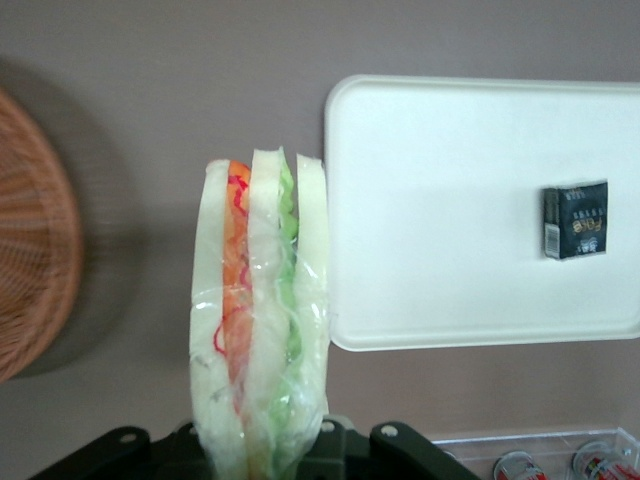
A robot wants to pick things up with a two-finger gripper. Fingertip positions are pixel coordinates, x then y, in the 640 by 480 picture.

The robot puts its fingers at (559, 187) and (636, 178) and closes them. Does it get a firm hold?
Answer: No

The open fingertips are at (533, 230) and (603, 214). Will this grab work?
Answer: Yes

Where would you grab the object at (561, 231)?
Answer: [[528, 201], [608, 192]]

